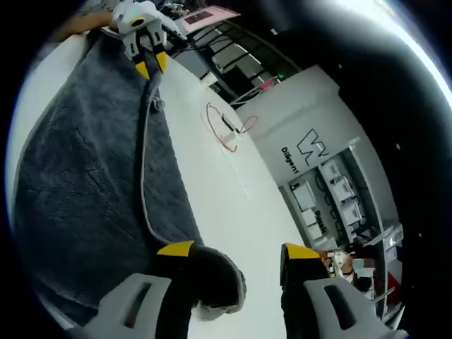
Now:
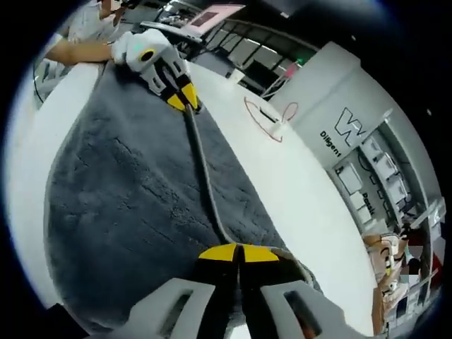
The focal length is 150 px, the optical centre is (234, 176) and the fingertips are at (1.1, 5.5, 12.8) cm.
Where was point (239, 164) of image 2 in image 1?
[177, 168]
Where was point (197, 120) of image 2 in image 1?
[149, 121]
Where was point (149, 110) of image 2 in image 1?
[112, 105]
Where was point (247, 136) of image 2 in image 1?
[198, 141]
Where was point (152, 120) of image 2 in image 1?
[111, 114]
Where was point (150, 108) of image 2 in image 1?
[113, 102]
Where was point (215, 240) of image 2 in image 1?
[138, 233]
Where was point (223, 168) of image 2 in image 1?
[160, 170]
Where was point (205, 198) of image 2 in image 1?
[136, 195]
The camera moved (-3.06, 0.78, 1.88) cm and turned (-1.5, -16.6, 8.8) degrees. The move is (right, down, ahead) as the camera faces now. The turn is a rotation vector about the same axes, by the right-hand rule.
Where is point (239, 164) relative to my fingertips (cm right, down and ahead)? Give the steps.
In image 1: (177, 168)
Lens distortion: too large to triangulate
Estimated depth ≈ 23.7 cm
Right of the camera = (x - centre x) × depth / focal length = (239 - 234) × 23.7 / 150 = 0.8 cm
Down from the camera = (y - centre y) × depth / focal length = (164 - 176) × 23.7 / 150 = -1.9 cm
From the fingertips = (right, down, depth) - fingertips = (0.8, -1.9, 23.7) - (1.1, 5.5, 12.8) = (-0.3, -7.4, 10.9) cm
Would the fingertips close on that exact spot? no
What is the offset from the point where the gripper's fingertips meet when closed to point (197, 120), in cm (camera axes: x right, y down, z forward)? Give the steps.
In image 1: (149, 121)
Lens distortion: too large to triangulate
Estimated depth ≈ 24.5 cm
Right of the camera ≈ -6.5 cm
Down from the camera ≈ -9.8 cm
From the fingertips = (right, down, depth) - fingertips = (-6.5, -9.8, 24.5) - (1.1, 5.5, 12.8) = (-7.6, -15.3, 11.7) cm
Would the fingertips close on that exact spot? no
